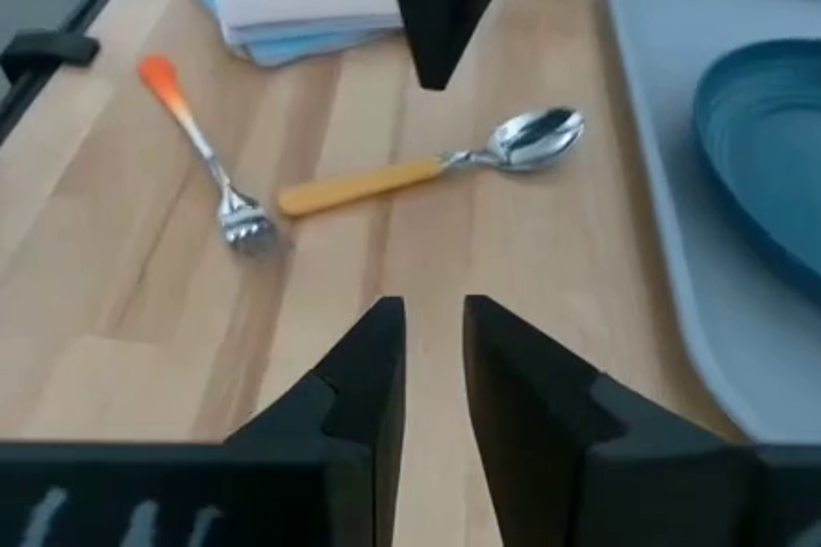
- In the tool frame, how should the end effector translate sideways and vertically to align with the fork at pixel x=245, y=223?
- 7.6cm left and 5.7cm down
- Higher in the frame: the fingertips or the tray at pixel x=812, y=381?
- the fingertips
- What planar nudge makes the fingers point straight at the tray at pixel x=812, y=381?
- 19.8cm right and 11.6cm down
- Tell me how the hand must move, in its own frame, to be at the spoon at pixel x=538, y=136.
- 8.7cm right, 2.4cm down and 25.5cm forward
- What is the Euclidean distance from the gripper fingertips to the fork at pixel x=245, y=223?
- 21.8cm
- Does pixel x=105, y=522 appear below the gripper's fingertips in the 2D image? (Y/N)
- Y
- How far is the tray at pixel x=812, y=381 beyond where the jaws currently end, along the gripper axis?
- 14.3cm
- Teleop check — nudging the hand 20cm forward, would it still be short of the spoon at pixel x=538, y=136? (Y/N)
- Y
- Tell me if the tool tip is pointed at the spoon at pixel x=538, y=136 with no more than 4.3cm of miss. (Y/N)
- N
